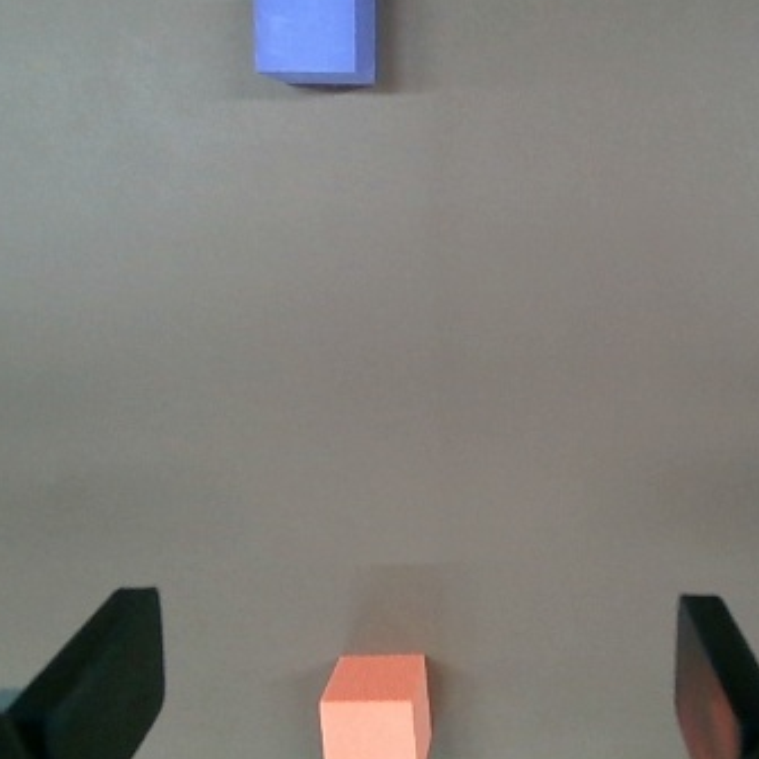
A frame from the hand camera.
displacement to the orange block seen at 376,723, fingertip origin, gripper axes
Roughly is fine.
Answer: 5 cm to the left, 26 cm down and 36 cm forward
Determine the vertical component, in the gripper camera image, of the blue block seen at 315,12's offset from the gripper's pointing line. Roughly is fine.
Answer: 18 cm up
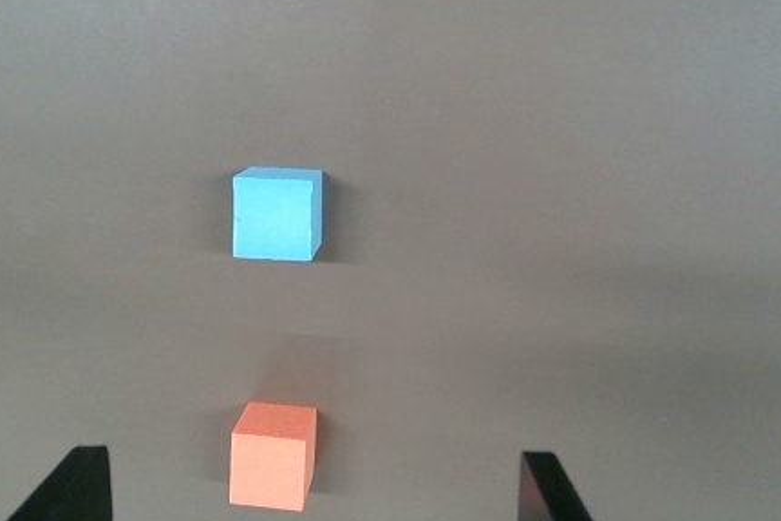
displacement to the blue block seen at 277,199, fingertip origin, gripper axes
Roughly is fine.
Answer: 5 cm to the left, 3 cm up and 35 cm forward
